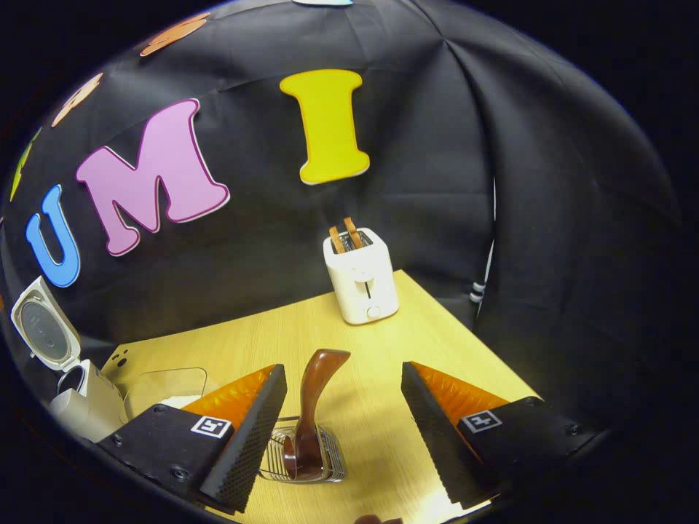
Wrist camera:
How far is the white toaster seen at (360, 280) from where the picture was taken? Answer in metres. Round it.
Seen from the camera, the white toaster seen at (360, 280) lies at a depth of 0.42 m.
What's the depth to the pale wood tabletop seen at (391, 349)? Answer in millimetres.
The distance from the camera to the pale wood tabletop seen at (391, 349) is 396 mm.
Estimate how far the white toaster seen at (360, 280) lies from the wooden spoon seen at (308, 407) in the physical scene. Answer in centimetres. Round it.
The real-world distance between the wooden spoon seen at (308, 407) and the white toaster seen at (360, 280) is approximately 28 cm.
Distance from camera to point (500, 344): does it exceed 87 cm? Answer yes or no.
No.
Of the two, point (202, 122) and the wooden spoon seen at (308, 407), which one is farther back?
Of the pair point (202, 122) and the wooden spoon seen at (308, 407), the one farther out is point (202, 122).
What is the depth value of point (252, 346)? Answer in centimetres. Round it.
The range from the camera to point (252, 346) is 47 cm.
